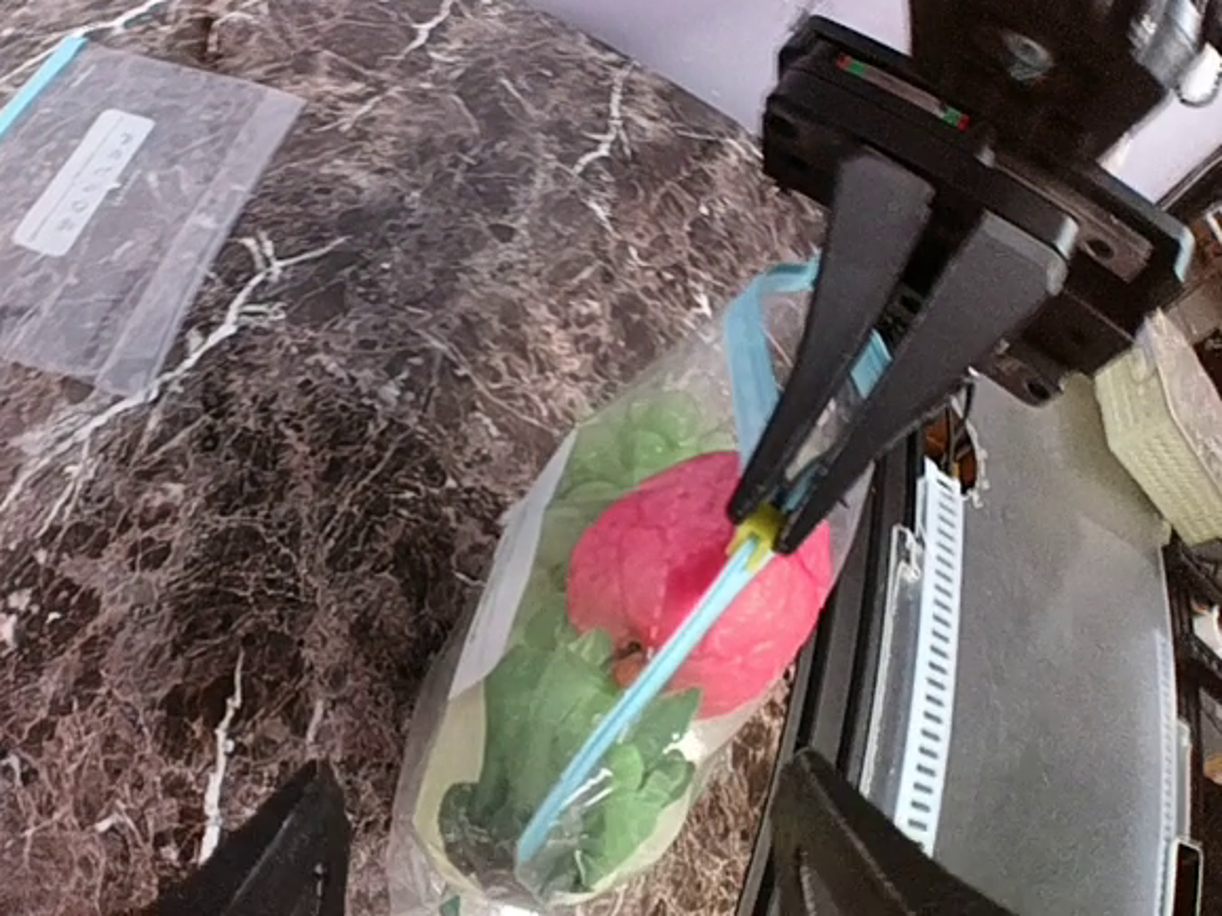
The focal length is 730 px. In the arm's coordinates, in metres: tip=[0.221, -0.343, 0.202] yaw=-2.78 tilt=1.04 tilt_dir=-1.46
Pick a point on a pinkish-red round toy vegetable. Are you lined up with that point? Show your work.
Pinkish-red round toy vegetable: pixel (640, 568)
Going straight down, the gripper lands at: (422, 807)
Gap right in the picture ~ 0.036 m
Gap up in the picture ~ 0.054 m
Picture right, in the arm's axes = (cos(yaw), sin(yaw)) = (cos(-2.78), sin(-2.78)) = (-0.935, -0.354)
Picture up, in the arm's axes = (-sin(yaw), cos(yaw)) = (0.354, -0.935)
Move = gap right * picture right + gap up * picture up = 0.036 * (-0.935, -0.354) + 0.054 * (0.354, -0.935) = (-0.015, -0.063) m
Target = tip + move = (0.221, -0.343) + (-0.015, -0.063) = (0.206, -0.406) m
Length of the move = sqrt((-0.015)**2 + (-0.063)**2) = 0.065 m
Lined up (within 0.02 m)? 0.065 >= 0.02, so no
